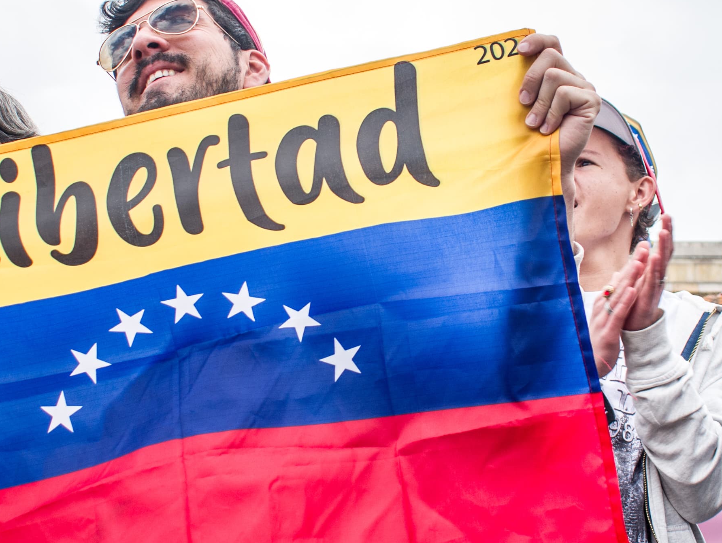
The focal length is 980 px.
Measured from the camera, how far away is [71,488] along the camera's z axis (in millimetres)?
2084

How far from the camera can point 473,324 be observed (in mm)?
2149

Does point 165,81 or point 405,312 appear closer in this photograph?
point 405,312

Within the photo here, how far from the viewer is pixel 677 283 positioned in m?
21.3

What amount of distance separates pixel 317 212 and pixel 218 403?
1.59 ft

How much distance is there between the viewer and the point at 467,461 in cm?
211

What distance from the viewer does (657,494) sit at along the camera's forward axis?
2587mm

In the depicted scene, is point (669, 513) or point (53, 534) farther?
point (669, 513)

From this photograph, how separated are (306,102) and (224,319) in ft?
1.81

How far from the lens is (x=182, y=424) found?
210 cm

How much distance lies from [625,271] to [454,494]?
2.20 feet

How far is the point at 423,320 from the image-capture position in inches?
84.9

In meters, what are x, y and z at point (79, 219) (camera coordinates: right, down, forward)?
(-0.67, -0.13, 2.30)

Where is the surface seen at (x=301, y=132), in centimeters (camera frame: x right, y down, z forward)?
(-14, -33, 230)

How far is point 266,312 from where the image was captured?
7.10 feet

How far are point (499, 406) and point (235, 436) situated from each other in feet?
1.86

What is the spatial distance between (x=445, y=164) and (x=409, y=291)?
1.00ft

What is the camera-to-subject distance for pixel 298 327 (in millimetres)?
2156

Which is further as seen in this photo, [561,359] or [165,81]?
[165,81]

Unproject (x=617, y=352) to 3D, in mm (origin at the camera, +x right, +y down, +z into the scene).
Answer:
(620, 196, 2460)

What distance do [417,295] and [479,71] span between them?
0.54m
